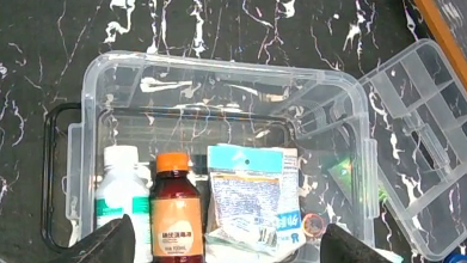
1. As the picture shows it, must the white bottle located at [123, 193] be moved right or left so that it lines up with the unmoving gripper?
right
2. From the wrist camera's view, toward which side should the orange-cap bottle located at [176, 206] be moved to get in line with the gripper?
right
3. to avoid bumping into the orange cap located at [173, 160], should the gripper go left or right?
right
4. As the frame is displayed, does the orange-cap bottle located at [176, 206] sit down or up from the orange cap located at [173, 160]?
down
